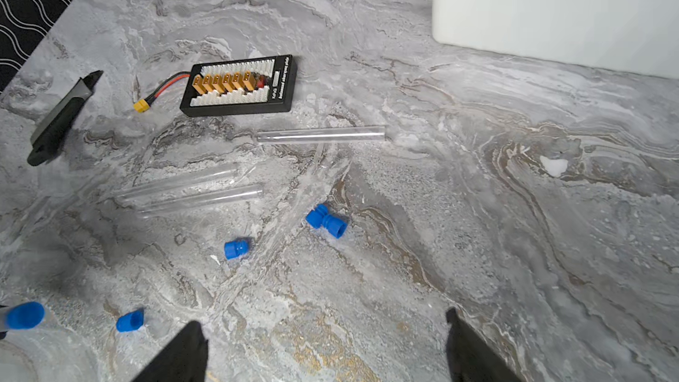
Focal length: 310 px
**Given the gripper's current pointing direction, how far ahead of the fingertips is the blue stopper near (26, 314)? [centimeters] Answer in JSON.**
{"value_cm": 7.6}

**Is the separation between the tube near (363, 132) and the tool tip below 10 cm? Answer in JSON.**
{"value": false}

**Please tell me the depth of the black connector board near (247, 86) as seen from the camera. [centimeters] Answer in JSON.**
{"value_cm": 37.8}

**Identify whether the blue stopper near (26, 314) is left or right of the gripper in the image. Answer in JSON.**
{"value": "left"}

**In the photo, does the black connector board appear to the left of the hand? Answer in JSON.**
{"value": true}

